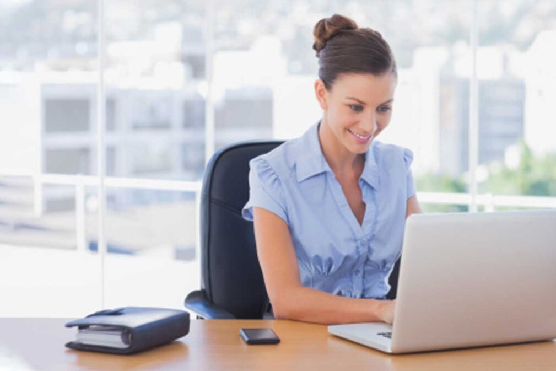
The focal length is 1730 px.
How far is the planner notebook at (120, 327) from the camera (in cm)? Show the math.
Edge pixels: (64, 325), (190, 325)
True size across the line of sight ~ 22.2 cm
Size in pixels = 190 - 64 = 126 px
Distance from the camera = focal length * true size / size in pixels = 1730 * 22.2 / 126 = 304.8 cm
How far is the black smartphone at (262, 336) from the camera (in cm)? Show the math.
Edge pixels: (241, 337), (278, 336)
True size across the line of sight ~ 6.8 cm
Size in pixels = sqrt((278 - 241)**2 + (337 - 336)**2) = 37 px
Distance from the camera = focal length * true size / size in pixels = 1730 * 6.8 / 37 = 317.9 cm
